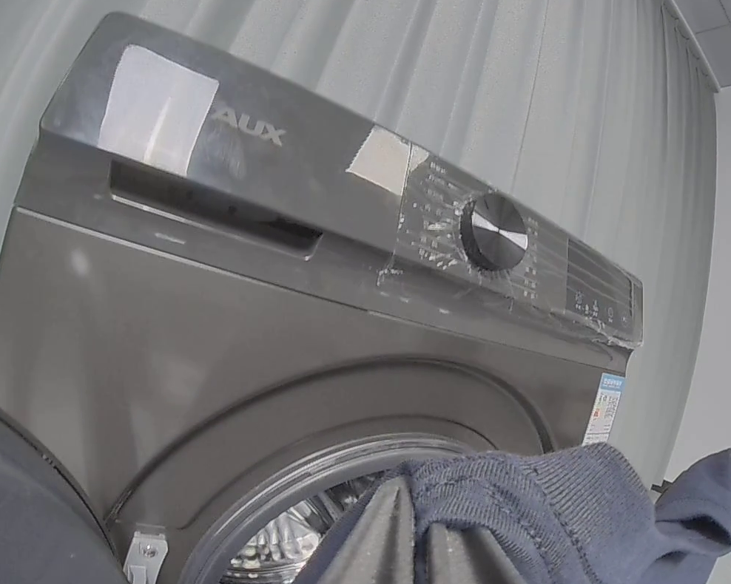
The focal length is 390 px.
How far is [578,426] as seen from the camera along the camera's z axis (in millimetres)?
379

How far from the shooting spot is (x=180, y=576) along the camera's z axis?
0.221 meters

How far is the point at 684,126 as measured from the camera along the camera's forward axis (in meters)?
1.634

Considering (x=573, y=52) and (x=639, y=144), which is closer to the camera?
(x=573, y=52)

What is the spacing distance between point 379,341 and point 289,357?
6.2cm

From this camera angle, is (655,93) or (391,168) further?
(655,93)

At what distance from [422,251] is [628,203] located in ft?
4.857

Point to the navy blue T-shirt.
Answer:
(574, 520)

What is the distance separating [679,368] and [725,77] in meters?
2.341

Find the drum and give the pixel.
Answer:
[295, 554]

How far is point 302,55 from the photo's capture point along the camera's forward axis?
2.338 feet

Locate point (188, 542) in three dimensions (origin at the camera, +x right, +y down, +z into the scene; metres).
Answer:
(-0.123, 0.169, 0.224)

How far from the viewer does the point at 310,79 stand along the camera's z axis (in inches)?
28.69

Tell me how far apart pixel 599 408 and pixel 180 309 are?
44.2 cm

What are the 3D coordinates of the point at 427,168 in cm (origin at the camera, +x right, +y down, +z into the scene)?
(4.4, -9.0, 26.7)

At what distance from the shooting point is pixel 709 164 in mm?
1882

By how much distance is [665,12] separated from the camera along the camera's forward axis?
5.198ft

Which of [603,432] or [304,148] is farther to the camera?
[603,432]

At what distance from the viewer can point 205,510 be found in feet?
0.754
